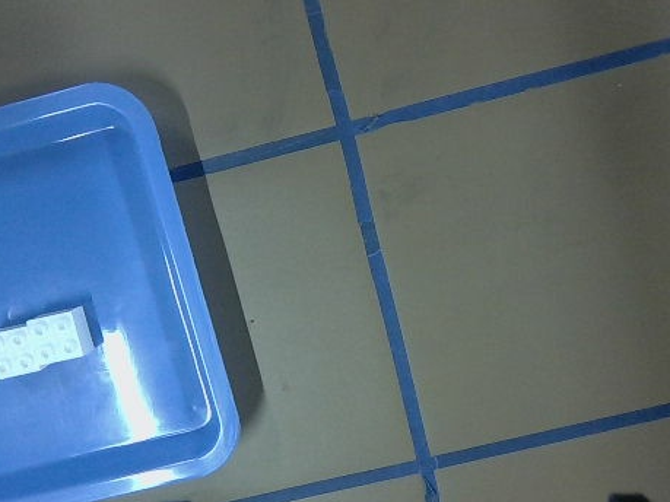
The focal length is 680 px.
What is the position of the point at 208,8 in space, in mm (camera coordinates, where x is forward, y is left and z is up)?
(445, 82, 157)

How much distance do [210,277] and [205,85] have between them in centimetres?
12.9

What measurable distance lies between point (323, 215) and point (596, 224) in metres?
0.18

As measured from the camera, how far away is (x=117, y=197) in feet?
1.52

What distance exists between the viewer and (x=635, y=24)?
0.43 m

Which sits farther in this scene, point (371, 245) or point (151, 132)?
point (371, 245)

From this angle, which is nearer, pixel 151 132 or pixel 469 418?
pixel 151 132

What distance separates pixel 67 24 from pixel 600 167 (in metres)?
0.36

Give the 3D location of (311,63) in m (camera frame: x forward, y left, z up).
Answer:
(0.446, 0.015, 0.122)

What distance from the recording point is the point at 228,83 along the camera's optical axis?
450mm

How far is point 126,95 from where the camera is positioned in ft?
1.40

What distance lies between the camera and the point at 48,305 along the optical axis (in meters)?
0.47

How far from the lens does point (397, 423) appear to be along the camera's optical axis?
1.555 ft

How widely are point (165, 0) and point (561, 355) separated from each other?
35.4cm

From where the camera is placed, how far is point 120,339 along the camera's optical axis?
0.47 m

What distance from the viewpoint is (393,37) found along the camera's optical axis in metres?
0.44

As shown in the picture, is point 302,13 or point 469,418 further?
point 469,418

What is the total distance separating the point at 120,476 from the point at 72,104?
0.25 m

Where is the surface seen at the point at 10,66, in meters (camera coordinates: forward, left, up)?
(0.456, 0.215, 0.122)

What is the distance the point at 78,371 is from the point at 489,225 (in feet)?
0.99

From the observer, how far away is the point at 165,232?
0.44m
